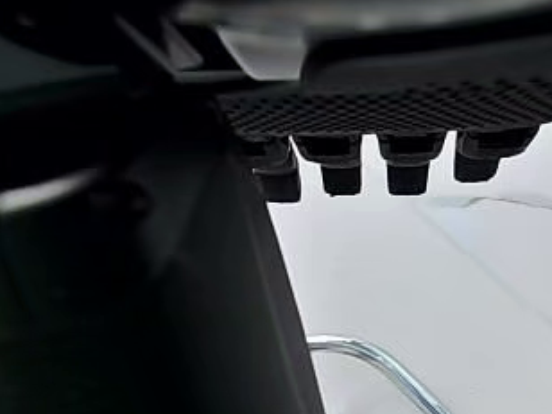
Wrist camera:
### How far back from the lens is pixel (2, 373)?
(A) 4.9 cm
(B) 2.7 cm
A

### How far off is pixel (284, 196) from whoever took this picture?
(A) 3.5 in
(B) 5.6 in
B

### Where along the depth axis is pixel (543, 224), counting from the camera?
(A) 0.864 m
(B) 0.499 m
B

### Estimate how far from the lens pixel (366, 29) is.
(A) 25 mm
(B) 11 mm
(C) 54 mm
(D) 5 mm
C

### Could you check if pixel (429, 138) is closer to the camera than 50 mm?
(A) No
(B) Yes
A

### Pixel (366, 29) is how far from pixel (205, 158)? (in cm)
1.9 cm

